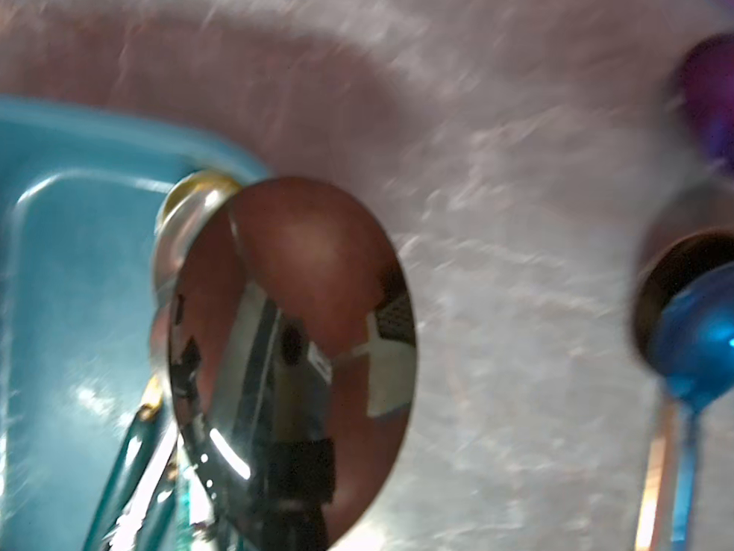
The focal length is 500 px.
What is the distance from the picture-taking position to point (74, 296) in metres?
0.21

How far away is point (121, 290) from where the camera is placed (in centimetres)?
20.6

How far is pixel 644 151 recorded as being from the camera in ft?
0.66

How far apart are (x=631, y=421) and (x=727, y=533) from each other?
0.06 meters

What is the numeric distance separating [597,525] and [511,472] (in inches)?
1.56

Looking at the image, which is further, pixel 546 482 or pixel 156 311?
pixel 546 482

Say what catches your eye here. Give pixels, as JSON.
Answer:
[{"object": "dark mirror-bowled spoon", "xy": [293, 363]}]

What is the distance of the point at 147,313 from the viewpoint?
206 mm

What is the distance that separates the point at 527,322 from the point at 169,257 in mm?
140

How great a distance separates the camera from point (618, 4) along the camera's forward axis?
0.20m

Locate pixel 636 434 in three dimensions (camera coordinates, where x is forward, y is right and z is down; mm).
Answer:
(213, 104, 59)

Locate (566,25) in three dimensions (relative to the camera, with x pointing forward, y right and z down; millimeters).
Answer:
(198, 69, -83)

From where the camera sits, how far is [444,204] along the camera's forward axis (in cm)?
20.5

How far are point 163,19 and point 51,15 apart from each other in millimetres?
49

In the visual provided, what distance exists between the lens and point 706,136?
0.19m

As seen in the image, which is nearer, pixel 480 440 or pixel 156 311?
pixel 156 311

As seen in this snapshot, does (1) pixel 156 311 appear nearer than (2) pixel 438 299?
Yes

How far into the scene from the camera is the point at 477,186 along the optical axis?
0.20 meters
